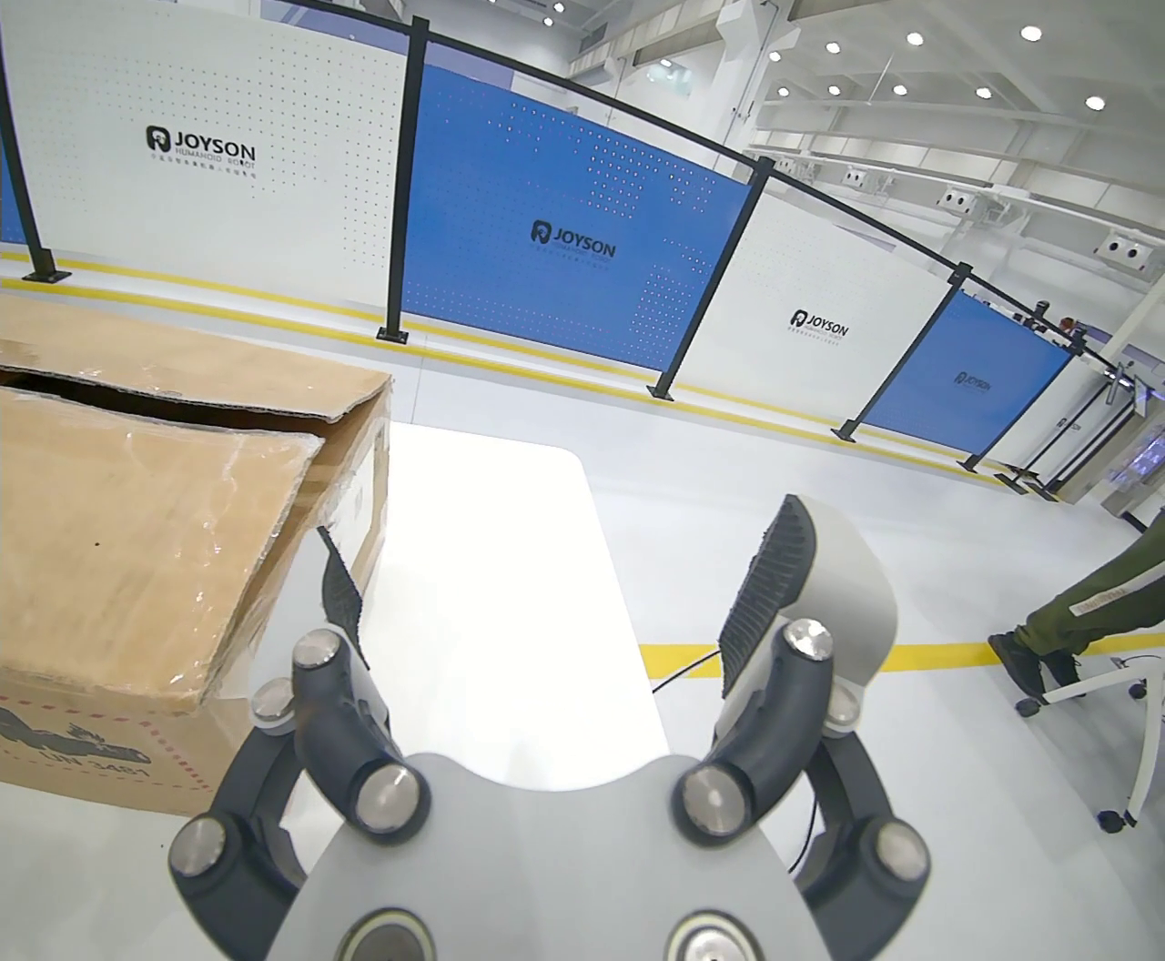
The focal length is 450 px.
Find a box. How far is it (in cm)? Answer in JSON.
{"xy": [167, 465], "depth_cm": 18.3}
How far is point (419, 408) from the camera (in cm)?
166.1
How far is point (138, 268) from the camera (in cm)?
173.8
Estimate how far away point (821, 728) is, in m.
0.074
